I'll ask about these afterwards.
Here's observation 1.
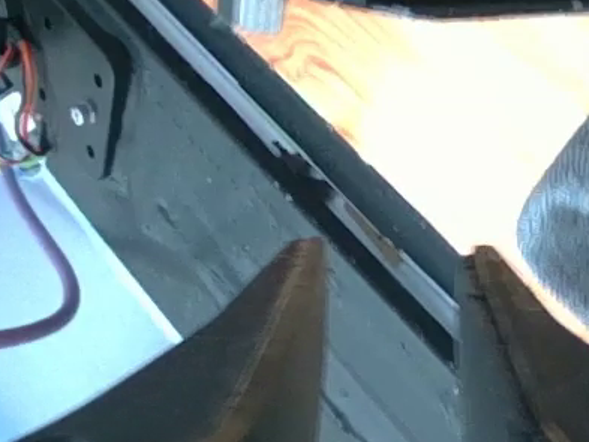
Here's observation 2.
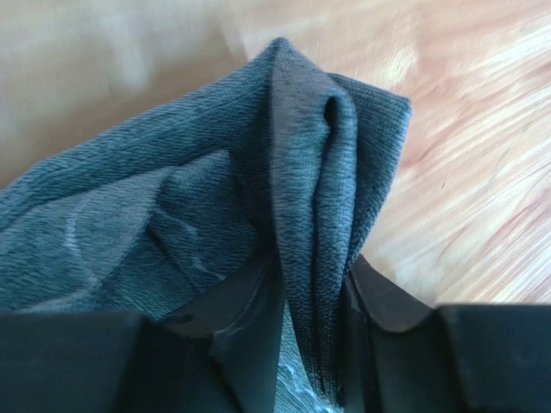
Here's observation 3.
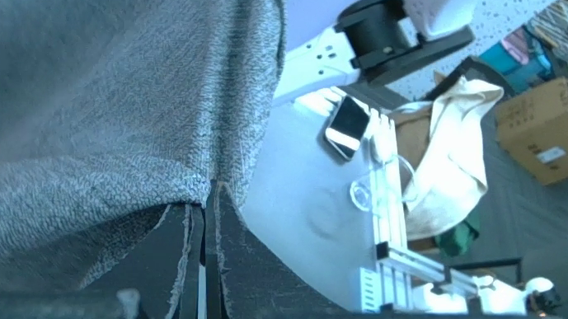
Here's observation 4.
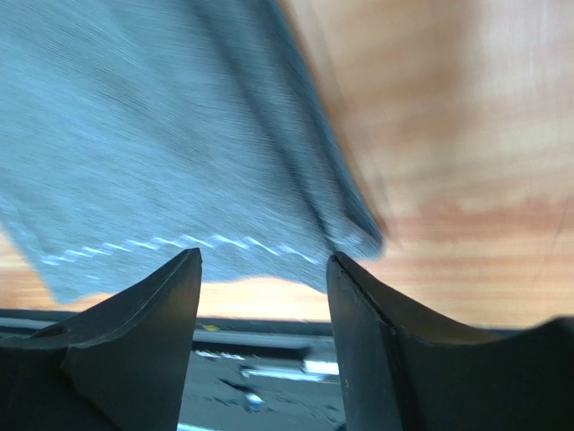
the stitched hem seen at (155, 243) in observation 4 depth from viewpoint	23.1 centimeters.
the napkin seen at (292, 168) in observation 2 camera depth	10.5 centimeters.
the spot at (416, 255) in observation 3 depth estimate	100.0 centimeters.
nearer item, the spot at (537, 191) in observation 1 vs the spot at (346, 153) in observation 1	The spot at (537, 191) in observation 1.
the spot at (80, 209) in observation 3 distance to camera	13.6 centimeters.
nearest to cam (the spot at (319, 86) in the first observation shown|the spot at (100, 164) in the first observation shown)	The spot at (319, 86) in the first observation shown.
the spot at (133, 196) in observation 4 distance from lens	21.1 centimeters.
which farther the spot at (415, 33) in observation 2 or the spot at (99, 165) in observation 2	The spot at (415, 33) in observation 2.
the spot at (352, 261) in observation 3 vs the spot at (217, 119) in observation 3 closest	The spot at (217, 119) in observation 3.
